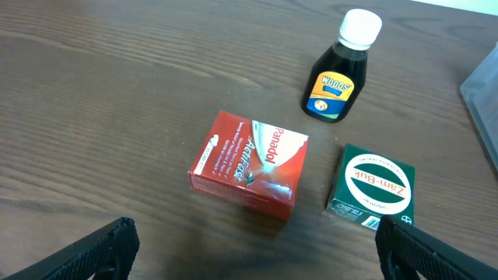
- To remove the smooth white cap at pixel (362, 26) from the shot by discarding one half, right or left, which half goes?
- right
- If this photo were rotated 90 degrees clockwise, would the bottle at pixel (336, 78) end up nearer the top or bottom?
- bottom
